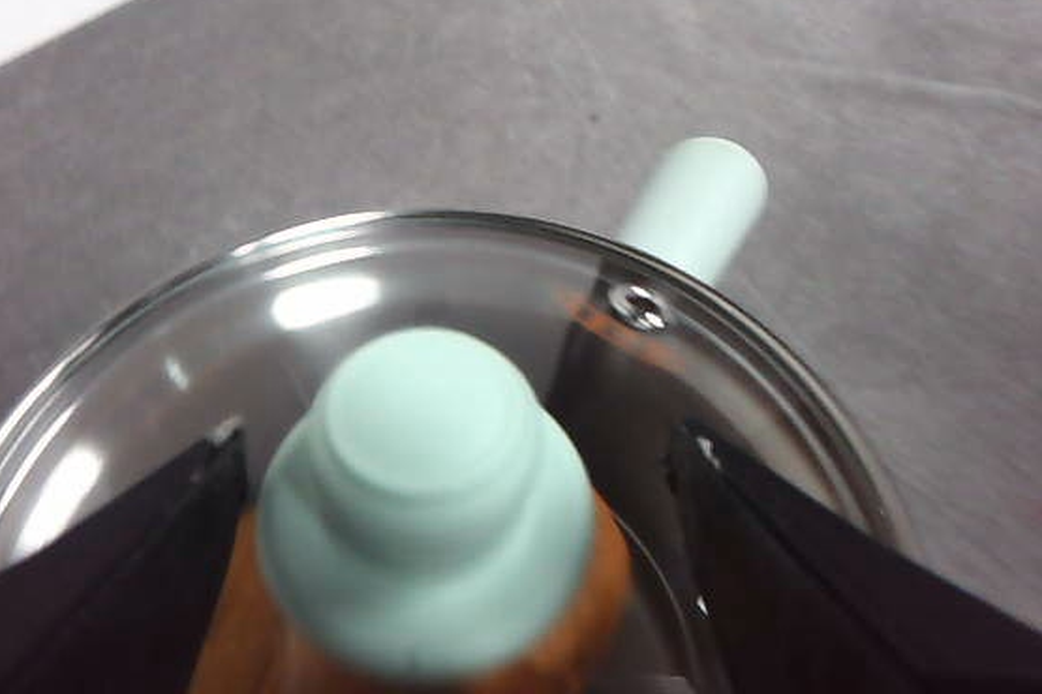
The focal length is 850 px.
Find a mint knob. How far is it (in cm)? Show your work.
Pixel: (421, 497)
Endpoints: (330, 656), (527, 384)
Apparent span = sqrt((527 - 330)^2 + (656 - 384)^2) = 336 px
True span ≈ 4.4 cm
Distance from the camera = focal length * true span / apparent span = 850 * 4.4 / 336 = 11.1 cm
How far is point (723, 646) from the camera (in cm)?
10.4
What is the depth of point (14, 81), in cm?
46.6
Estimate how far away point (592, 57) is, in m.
0.483
